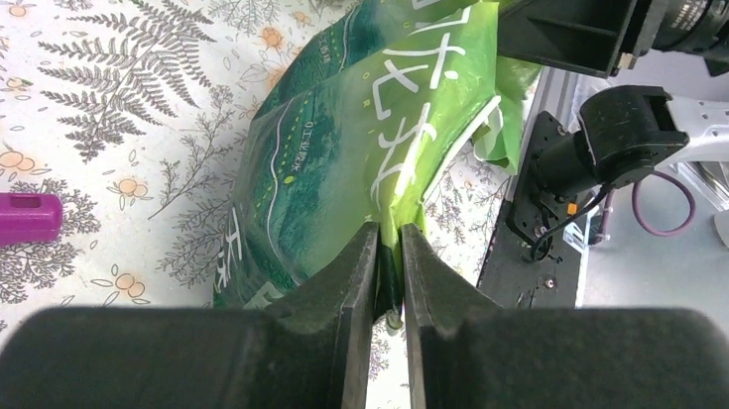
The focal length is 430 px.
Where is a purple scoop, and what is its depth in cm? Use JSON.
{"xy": [16, 218], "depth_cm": 21.4}
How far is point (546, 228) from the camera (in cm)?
45.6
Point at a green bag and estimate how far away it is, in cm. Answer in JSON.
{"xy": [387, 92], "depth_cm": 17.6}
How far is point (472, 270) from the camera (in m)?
0.394
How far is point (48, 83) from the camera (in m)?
0.271
